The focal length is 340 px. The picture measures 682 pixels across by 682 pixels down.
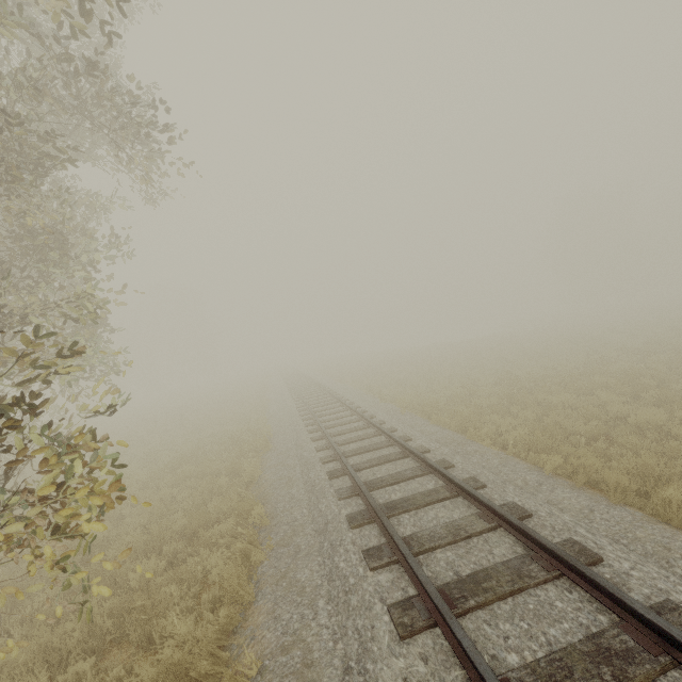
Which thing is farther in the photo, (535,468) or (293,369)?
(293,369)

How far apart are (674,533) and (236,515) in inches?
274

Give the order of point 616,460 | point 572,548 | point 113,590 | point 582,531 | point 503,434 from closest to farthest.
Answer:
point 572,548, point 582,531, point 113,590, point 616,460, point 503,434

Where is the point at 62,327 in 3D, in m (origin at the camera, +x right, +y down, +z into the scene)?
(-5.67, -0.27, 6.94)

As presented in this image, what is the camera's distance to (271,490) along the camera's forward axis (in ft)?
27.0

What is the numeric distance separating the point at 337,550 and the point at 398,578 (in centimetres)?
117

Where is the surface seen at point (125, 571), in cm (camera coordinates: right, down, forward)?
(-379, 406, 600)

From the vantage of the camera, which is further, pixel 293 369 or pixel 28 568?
pixel 293 369

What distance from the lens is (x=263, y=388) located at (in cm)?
2806

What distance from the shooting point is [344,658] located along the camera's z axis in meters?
3.50

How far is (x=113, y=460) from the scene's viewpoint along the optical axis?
3.81 metres

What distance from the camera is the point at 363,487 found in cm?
642

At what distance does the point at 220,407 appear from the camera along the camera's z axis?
23688 millimetres

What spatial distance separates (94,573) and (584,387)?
1394 cm

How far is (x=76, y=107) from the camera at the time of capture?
257 inches

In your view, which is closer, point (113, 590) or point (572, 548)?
point (572, 548)

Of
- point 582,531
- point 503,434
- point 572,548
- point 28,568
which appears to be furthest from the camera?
point 503,434

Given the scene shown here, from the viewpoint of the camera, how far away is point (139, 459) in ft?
48.5

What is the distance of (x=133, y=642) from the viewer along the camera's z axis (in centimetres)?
468

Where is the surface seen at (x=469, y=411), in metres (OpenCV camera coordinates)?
(4.37, 2.41, 11.61)

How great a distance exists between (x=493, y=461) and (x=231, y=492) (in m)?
6.31
